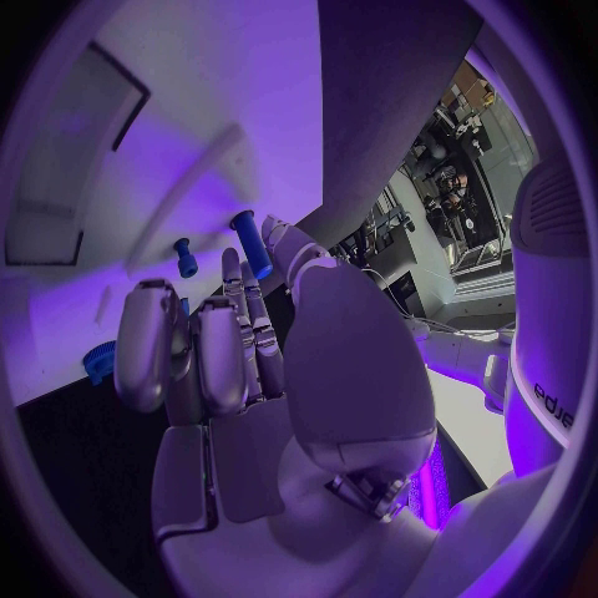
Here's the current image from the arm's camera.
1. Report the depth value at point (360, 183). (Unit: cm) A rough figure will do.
24 centimeters, roughly.
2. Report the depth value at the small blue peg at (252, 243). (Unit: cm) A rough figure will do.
12 centimeters, roughly.
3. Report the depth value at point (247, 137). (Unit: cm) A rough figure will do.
7 centimeters, roughly.
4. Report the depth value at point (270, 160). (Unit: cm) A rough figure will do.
10 centimeters, roughly.
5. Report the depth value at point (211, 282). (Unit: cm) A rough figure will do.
20 centimeters, roughly.
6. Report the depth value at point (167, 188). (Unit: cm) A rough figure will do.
7 centimeters, roughly.
